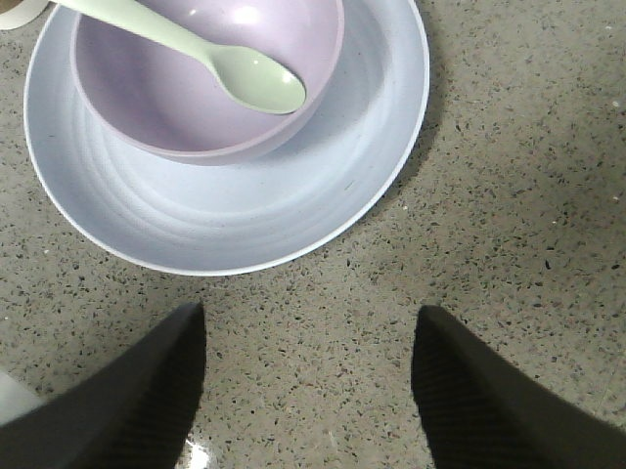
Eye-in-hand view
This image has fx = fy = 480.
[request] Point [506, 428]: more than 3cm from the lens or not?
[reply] yep
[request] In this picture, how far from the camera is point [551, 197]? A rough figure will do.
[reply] 26cm
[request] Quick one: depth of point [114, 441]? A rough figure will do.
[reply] 7cm
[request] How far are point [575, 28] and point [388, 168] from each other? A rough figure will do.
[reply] 15cm
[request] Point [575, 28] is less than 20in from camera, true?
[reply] yep
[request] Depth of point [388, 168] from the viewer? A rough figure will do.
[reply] 24cm
